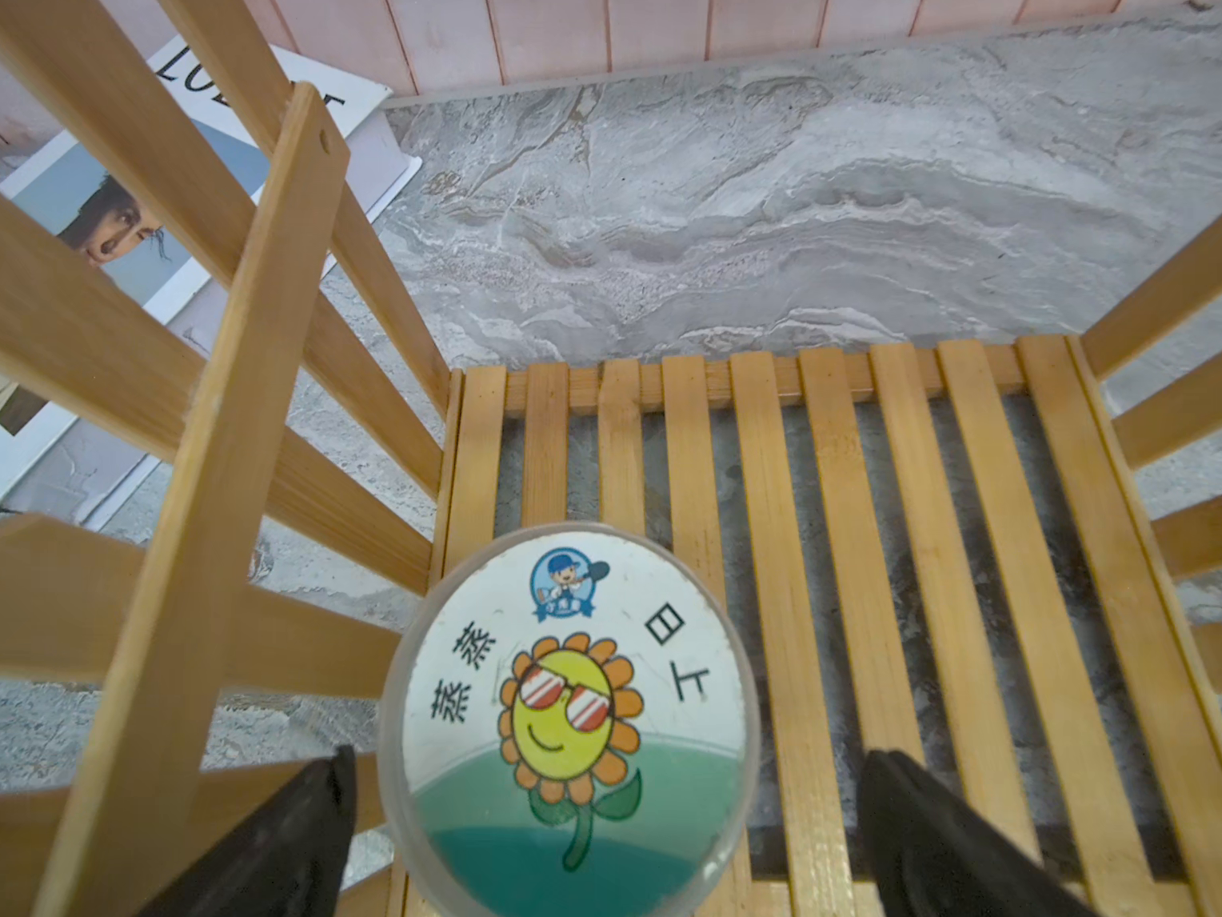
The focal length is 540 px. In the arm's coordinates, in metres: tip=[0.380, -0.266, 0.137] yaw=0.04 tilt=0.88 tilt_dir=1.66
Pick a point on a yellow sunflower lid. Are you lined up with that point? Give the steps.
Yellow sunflower lid: pixel (572, 725)
Going straight down, the gripper lands at: (611, 765)
Offset right in the picture ≈ -0.009 m
Offset up in the picture ≈ 0.007 m
Picture right, in the arm's axes = (cos(yaw), sin(yaw)) = (cos(0.04), sin(0.04)) = (0.999, 0.040)
Picture up, in the arm's axes = (-sin(yaw), cos(yaw)) = (-0.040, 0.999)
Move = offset right * picture right + offset up * picture up = -0.009 * (0.999, 0.040) + 0.007 * (-0.040, 0.999) = (-0.009, 0.007) m
Goal = tip + move = (0.380, -0.266) + (-0.009, 0.007) = (0.371, -0.259) m
Distance to move = sqrt((-0.009)^2 + 0.007^2) = 0.011 m
Lined up (within 0.02 m)? 0.011 < 0.02, so yes
